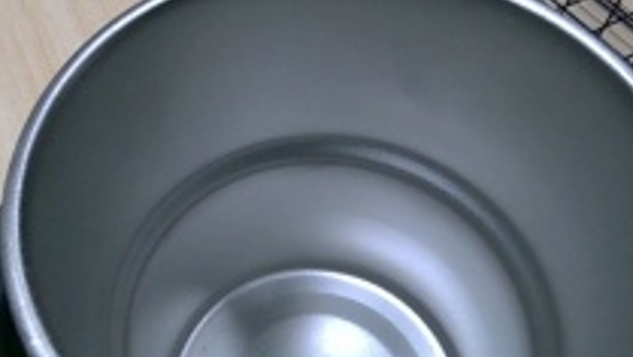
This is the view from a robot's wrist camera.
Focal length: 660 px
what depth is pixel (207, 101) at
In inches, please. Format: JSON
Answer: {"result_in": 3.7}
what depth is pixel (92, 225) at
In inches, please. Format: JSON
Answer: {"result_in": 3.3}
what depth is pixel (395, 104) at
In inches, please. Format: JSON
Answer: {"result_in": 3.9}
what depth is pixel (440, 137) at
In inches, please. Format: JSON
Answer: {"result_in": 4.0}
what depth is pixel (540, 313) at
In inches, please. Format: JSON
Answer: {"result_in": 3.8}
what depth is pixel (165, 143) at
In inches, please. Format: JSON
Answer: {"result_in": 3.7}
